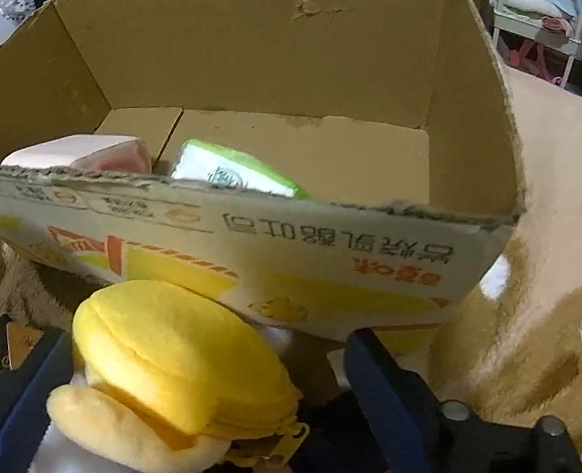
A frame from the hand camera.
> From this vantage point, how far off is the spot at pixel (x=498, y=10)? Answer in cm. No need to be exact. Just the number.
59
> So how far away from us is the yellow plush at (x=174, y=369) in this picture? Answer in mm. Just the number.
89
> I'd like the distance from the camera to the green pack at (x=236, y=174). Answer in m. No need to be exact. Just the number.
0.13
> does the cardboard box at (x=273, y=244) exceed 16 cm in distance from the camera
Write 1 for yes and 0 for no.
0
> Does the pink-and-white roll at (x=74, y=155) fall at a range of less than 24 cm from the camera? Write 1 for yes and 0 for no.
1
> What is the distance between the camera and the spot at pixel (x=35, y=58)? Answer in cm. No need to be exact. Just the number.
18
